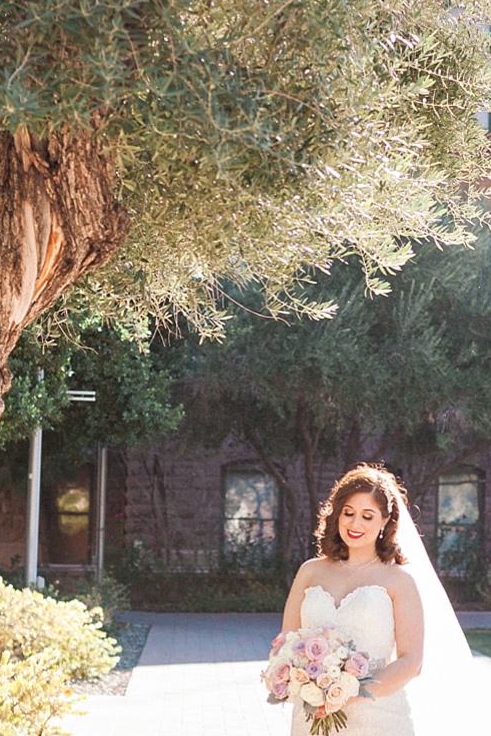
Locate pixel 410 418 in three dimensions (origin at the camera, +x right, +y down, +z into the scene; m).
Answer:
(2.56, 0.79, 21.97)

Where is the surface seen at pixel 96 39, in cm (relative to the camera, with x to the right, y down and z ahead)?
(-45, -99, 424)

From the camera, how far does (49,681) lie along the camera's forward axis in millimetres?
8842

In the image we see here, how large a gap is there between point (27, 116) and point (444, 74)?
255 centimetres

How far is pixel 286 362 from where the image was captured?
70.5 ft

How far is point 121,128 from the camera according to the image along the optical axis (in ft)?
15.1

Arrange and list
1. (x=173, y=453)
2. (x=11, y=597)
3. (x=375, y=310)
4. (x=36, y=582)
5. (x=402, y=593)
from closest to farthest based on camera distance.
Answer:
(x=402, y=593)
(x=11, y=597)
(x=36, y=582)
(x=375, y=310)
(x=173, y=453)

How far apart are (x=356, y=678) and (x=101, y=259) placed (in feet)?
5.81

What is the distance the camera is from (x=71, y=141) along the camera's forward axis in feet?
15.3

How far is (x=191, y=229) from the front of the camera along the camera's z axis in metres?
5.60

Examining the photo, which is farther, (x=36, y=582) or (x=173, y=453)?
(x=173, y=453)

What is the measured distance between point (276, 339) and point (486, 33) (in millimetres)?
15227

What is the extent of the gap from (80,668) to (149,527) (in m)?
13.3

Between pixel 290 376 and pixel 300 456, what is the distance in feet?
17.6

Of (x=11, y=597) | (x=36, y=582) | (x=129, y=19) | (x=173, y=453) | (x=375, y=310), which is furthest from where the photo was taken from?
(x=173, y=453)

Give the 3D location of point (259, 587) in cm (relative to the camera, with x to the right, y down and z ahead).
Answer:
(25, 393, 2543)

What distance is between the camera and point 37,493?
1747cm

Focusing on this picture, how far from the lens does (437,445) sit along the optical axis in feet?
79.5

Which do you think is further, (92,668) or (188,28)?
(92,668)

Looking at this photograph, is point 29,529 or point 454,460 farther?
point 454,460

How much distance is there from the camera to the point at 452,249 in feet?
71.8

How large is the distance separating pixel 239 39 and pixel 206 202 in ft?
2.10

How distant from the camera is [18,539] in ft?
93.1
